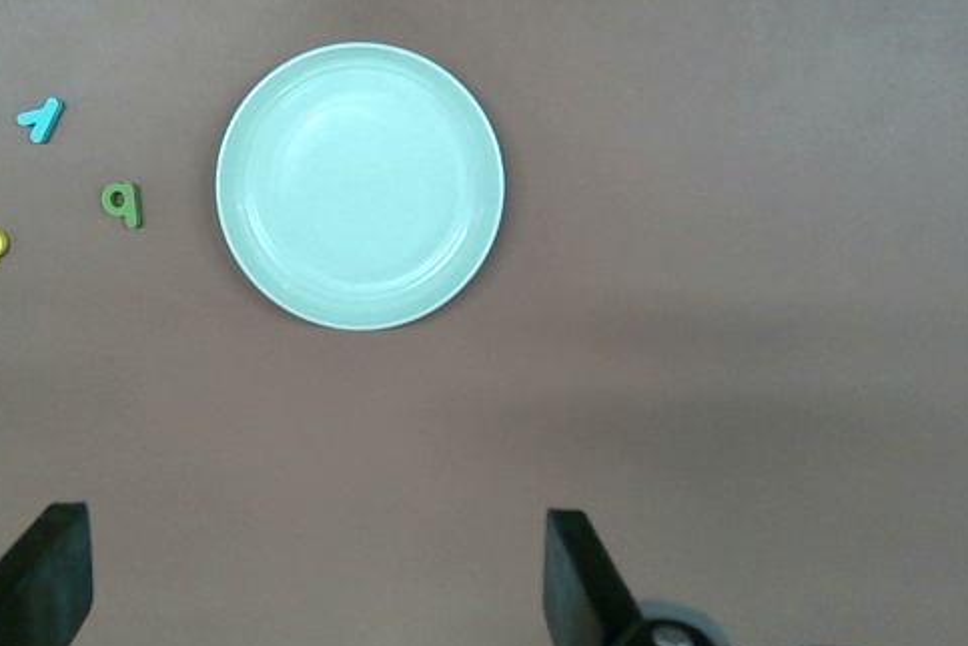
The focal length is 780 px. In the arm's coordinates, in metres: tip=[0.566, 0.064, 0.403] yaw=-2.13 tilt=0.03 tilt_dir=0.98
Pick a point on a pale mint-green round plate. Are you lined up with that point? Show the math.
Pale mint-green round plate: at (359, 179)
Where the gripper would land: (372, 262)
Gap right in the image ~ -0.008 m
Gap up in the image ~ 0.060 m
Image right, in the arm's axes = (cos(yaw), sin(yaw)) = (cos(-2.13), sin(-2.13)) = (-0.531, -0.848)
Image up, in the arm's axes = (-sin(yaw), cos(yaw)) = (0.848, -0.531)
Move = gap right * image right + gap up * image up = -0.008 * (-0.531, -0.848) + 0.060 * (0.848, -0.531) = (0.055, -0.025) m
New position = tip + move = (0.566, 0.064) + (0.055, -0.025) = (0.621, 0.039) m
Length of the move = sqrt(0.055**2 + (-0.025)**2) = 0.060 m
Lined up (within 0.02 m)? 0.060 >= 0.02, so no
